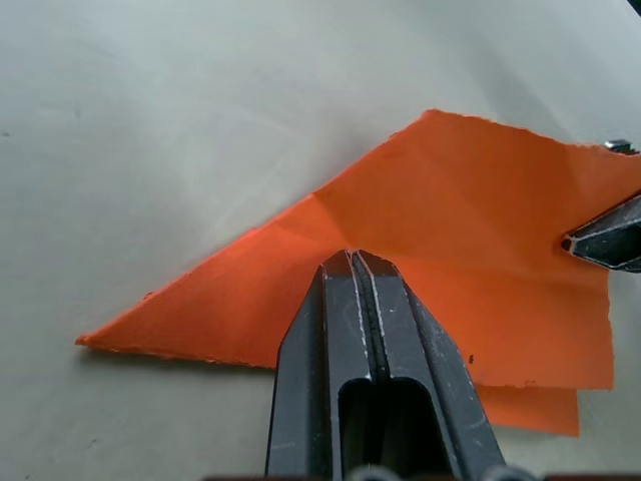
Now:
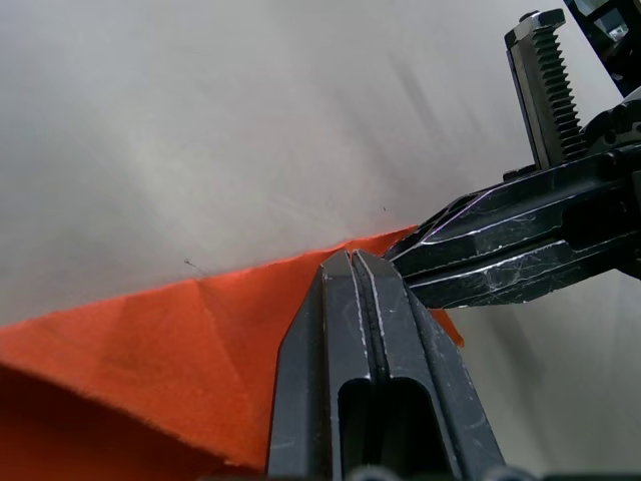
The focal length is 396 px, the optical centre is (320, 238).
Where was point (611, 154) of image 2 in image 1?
out of view
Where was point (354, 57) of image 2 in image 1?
[493, 100]
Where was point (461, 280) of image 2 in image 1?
moved
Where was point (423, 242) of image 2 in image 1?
moved
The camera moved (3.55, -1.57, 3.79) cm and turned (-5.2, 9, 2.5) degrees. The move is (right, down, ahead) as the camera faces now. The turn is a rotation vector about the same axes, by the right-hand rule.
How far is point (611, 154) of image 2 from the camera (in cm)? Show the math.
Match in image 1: out of view, so can't triangulate
Depth ≈ 10.6 cm
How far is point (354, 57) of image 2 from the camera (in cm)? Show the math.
Match in image 1: (493, 100)
Lens distortion: small
Without the rotation = (493, 100) rotated by (5.2, -9, -2.5) degrees = (421, 61)
Parallax in x = 421 - 354 = 67 px
Pixels from centre = 421 - 320 = 101 px
Depth = (focal length × move right - pixels from centre × move ahead) / parallax = (396 × 3.55 - 101 × 3.79) / 67 = (1405.8 - 382.79) / 67 = 1023.01 / 67 = 15.3 cm
